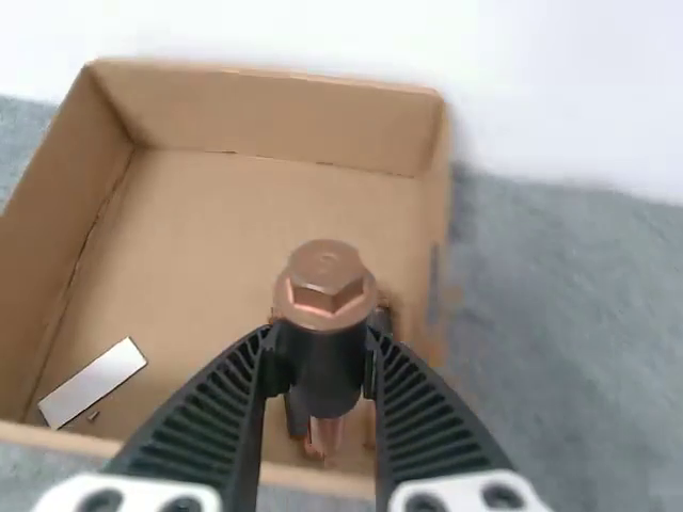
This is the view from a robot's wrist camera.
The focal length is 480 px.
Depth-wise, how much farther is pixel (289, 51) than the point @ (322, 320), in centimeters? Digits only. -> 17.4
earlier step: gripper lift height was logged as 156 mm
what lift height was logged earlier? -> 156 mm
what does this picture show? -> a gripper holding a copper-coloured bolt with a black sleeve over an open cardboard box on a grey surface.
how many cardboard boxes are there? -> just one
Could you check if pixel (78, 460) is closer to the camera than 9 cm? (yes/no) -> No.
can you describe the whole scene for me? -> a gripper with two black ribbed fingers is holding a copper-coloured hex-head bolt with a black sleeve above an open cardboard box. inside the box there's a flat silvery rectangular piece, a tiny bit of something next to it, and some partly hidden dark and coppery items. the box sits on a grey surface with a white area behind it.
